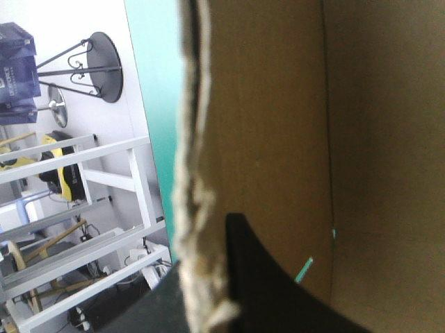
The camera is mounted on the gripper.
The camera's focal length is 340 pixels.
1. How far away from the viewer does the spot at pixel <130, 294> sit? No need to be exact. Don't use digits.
Two hundred forty-two centimetres.
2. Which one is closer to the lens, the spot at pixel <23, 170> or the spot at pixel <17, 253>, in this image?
The spot at pixel <23, 170>.
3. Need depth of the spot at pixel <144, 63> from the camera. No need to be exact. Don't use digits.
Fifty-four centimetres.
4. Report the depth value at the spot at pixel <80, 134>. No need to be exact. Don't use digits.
Three hundred twenty-eight centimetres.
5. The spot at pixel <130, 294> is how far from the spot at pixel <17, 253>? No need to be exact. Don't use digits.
One hundred forty-six centimetres.
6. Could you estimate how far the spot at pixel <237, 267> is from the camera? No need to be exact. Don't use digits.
Eight centimetres.
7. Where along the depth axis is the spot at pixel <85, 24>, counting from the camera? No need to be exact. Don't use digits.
Two hundred fifty-five centimetres.
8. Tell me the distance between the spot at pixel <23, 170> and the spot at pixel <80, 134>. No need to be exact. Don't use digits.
One hundred sixty-two centimetres.
